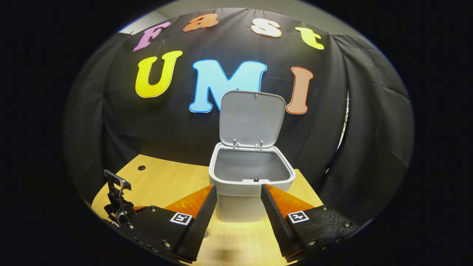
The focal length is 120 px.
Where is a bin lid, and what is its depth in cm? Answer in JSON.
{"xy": [252, 109], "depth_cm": 32.5}
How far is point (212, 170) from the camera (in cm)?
24.3
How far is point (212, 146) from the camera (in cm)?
60.3
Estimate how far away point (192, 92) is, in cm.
48.9
